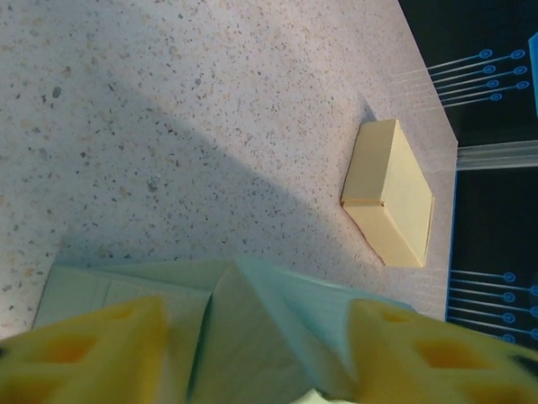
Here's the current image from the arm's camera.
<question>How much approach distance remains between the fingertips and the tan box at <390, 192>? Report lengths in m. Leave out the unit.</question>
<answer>0.234</answer>
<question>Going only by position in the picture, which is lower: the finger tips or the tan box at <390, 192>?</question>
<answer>the finger tips</answer>
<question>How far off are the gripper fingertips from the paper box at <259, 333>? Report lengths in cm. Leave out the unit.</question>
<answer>1.3</answer>
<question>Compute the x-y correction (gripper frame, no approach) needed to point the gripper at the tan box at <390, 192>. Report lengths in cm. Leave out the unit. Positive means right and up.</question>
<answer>[13.0, -8.6]</answer>
